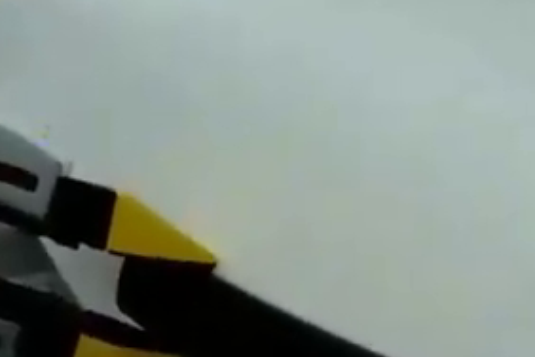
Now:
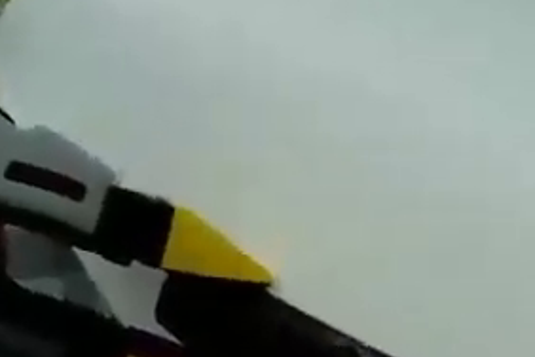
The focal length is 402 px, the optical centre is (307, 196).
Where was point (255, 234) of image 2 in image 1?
[204, 219]
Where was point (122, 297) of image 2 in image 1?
[80, 281]
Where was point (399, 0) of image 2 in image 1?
out of view
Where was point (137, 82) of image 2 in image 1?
[102, 81]
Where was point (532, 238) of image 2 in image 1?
[471, 213]
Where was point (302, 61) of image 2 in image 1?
[251, 54]
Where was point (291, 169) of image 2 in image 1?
[238, 156]
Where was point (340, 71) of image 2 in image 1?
[285, 61]
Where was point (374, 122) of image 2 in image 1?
[316, 107]
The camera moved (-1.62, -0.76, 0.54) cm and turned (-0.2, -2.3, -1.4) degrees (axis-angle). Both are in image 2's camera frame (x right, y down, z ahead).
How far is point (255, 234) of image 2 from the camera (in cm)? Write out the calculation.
Match in image 1: (204, 219)
Lens distortion: small
With the camera's turn undone = (204, 219) rotated by (0.2, 2.3, 1.4) degrees = (221, 215)
Disparity in x = 221 - 255 = -34 px
Pixels from centre = 221 - 307 = -86 px
Depth = (focal length × move right - pixels from centre × move ahead) / disparity = (402 × (-1.62) - (-86) × 0.54) / (-34) = (-651.24 - (-46.44)) / (-34) = -604.8 / (-34) = 17.8 cm
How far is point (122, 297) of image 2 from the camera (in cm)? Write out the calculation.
Match in image 1: (80, 281)
Lens distortion: too large to triangulate
Depth by eye ≈ 18.8 cm
